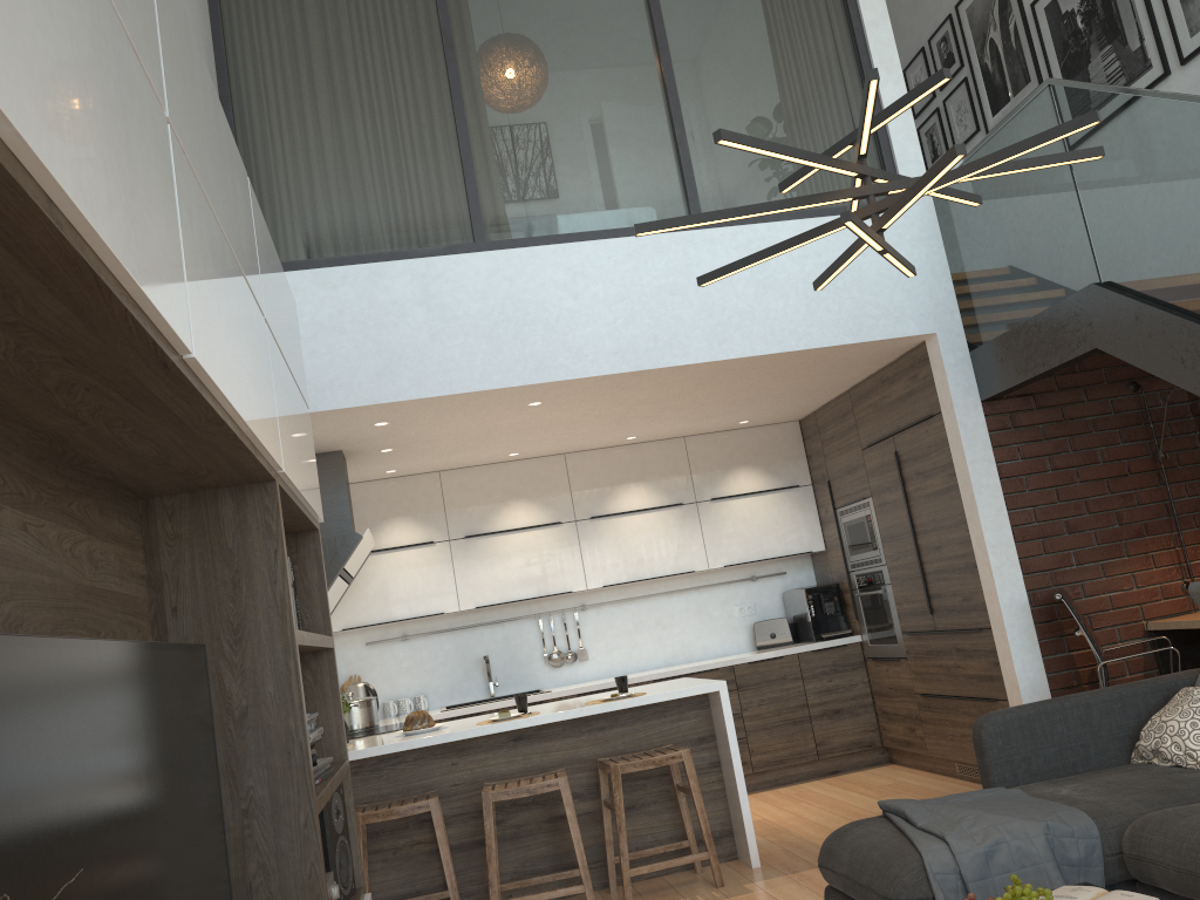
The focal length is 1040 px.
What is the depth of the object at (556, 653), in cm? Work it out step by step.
Endpoints: (550, 615), (562, 666)
Real span ≈ 35.8 cm
Apparent span = sqrt((562 - 550)^2 + (666 - 615)^2) = 52 px
Distance = focal length * real span / apparent span = 1040 * 35.8 / 52 = 716.0 cm
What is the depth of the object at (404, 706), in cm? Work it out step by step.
Endpoints: (380, 712), (427, 704)
Real span ≈ 31.7 cm
Apparent span = sqrt((427 - 380)^2 + (712 - 704)^2) = 48 px
Distance = focal length * real span / apparent span = 1040 * 31.7 / 48 = 686.8 cm
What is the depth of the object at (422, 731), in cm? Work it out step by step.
Endpoints: (394, 733), (448, 727)
Real span ≈ 26.2 cm
Apparent span = sqrt((448 - 394)^2 + (733 - 727)^2) = 54 px
Distance = focal length * real span / apparent span = 1040 * 26.2 / 54 = 504.6 cm
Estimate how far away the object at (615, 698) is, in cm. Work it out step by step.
Endpoints: (584, 704), (646, 693)
Real span ≈ 30.2 cm
Apparent span = sqrt((646 - 584)^2 + (704 - 693)^2) = 63 px
Distance = focal length * real span / apparent span = 1040 * 30.2 / 63 = 498.5 cm
